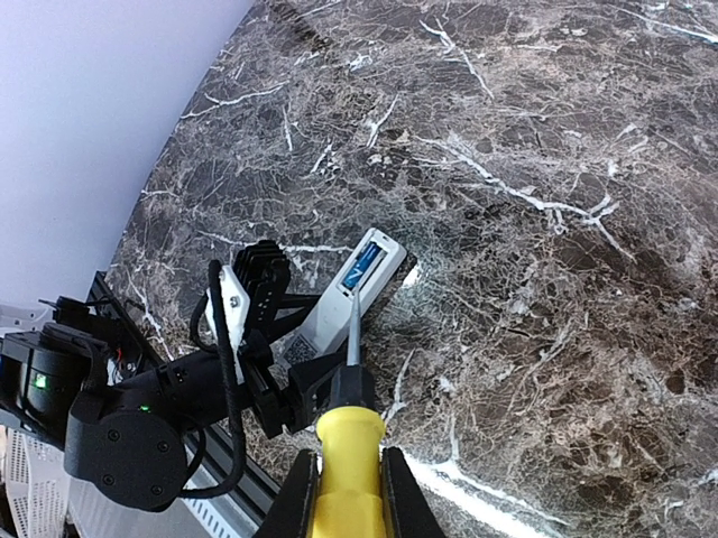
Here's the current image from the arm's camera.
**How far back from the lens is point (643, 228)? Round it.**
23 centimeters

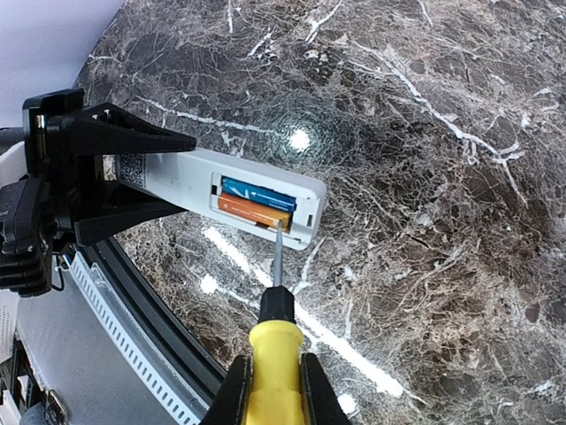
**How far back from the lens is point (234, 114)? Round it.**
32 centimeters

